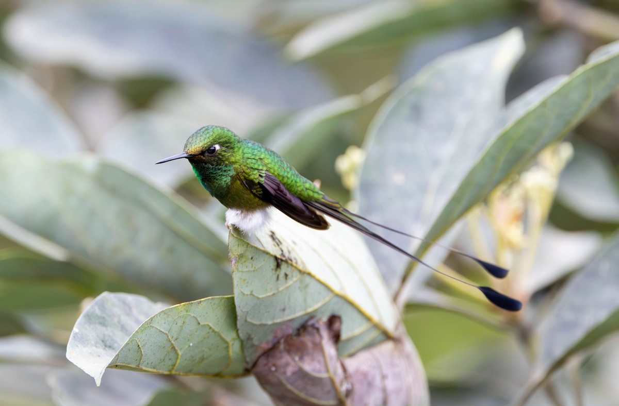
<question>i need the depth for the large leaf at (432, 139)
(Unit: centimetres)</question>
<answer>I'd say 38.9 cm.</answer>
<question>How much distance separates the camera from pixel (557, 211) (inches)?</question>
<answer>20.3 in.</answer>
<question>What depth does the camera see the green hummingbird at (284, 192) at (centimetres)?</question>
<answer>Somewhere near 33.8 cm.</answer>
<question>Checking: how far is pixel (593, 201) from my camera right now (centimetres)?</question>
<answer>Roughly 49.0 cm from the viewpoint.</answer>
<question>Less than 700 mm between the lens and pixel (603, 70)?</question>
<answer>yep</answer>
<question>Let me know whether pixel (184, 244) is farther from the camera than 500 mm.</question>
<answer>nope</answer>
